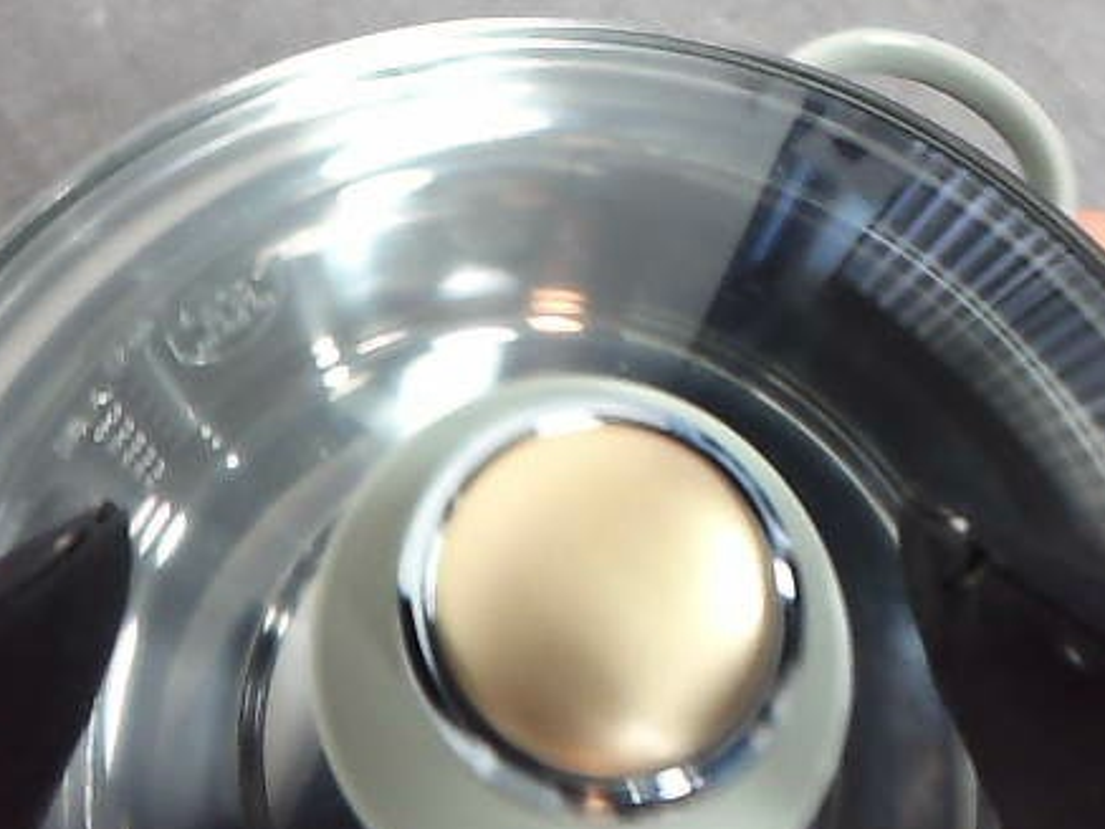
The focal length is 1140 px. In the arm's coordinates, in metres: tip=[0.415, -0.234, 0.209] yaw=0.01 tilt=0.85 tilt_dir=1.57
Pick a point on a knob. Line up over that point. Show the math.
Knob: at (603, 628)
Going straight down, the gripper lands at: (516, 536)
Offset right in the image ~ 0.010 m
Offset up in the image ~ -0.010 m
Image right, in the arm's axes = (cos(yaw), sin(yaw)) = (cos(0.01), sin(0.01)) = (1.000, 0.010)
Image up, in the arm's axes = (-sin(yaw), cos(yaw)) = (-0.010, 1.000)
Move = offset right * image right + offset up * image up = 0.010 * (1.000, 0.010) + (-0.010) * (-0.010, 1.000) = (0.010, -0.010) m
Target = tip + move = (0.415, -0.234) + (0.010, -0.010) = (0.425, -0.244) m
Length of the move = sqrt(0.010**2 + (-0.010)**2) = 0.014 m
Lined up to begin with (within 0.02 m)? 0.014 < 0.02, so yes
